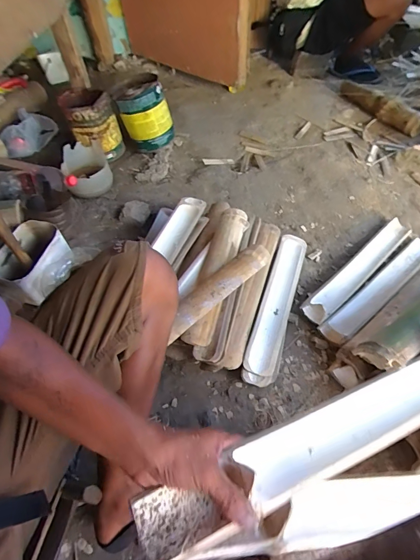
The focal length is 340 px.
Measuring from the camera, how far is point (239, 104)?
145.9cm

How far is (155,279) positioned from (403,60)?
6.205ft

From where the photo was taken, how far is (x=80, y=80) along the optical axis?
120.3 cm

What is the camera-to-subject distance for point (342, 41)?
58.16 inches

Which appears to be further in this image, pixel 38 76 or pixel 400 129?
pixel 38 76

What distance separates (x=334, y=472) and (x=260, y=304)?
1.458 ft

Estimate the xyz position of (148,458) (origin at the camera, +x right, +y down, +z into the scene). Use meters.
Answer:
(-0.059, 0.169, 0.318)

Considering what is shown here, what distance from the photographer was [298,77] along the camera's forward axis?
5.194 feet

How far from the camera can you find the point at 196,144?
4.254 feet

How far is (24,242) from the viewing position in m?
0.923

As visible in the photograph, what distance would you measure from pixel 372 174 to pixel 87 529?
124.1 cm

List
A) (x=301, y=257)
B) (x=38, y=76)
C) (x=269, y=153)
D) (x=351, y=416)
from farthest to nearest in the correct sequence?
(x=38, y=76) → (x=269, y=153) → (x=301, y=257) → (x=351, y=416)

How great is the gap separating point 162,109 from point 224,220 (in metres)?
0.556

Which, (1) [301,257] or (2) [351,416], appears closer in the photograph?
(2) [351,416]

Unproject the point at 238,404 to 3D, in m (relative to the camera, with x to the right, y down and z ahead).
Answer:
(0.059, 0.261, 0.705)

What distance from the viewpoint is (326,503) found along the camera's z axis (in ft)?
1.233

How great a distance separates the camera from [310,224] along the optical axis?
3.317ft

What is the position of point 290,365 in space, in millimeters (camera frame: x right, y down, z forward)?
(182, 193, 758)

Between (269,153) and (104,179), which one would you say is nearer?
(104,179)

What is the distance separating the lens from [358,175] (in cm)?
113.7

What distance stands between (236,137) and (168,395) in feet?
3.314

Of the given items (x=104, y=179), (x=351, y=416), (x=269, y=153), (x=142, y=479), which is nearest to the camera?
(x=142, y=479)

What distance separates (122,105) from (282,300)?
0.835 meters
